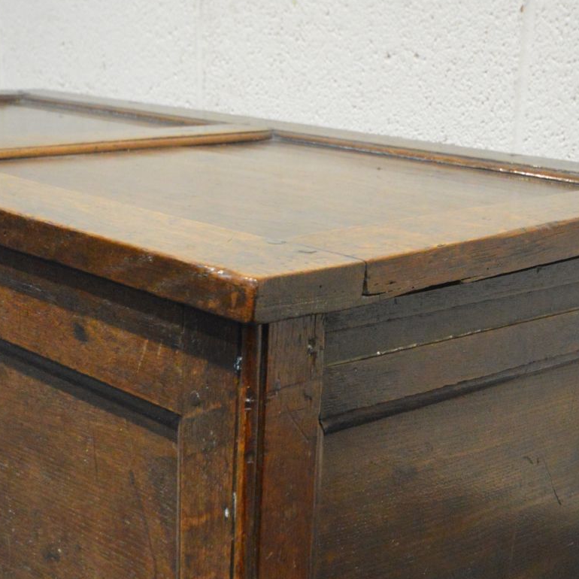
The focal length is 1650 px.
For this image, is the camera closer to the recessed lid panel near 288,183 or not, when compared with the white painted brick near 368,37? Yes or no?
yes

What's the depth of the spot at pixel 296,453 in this frame? No need to be exact.
It's roughly 1.2 m from the lens.

Check whether the distance from the camera to the spot at pixel 277,64 exceeds 4 m. Yes or no?
no

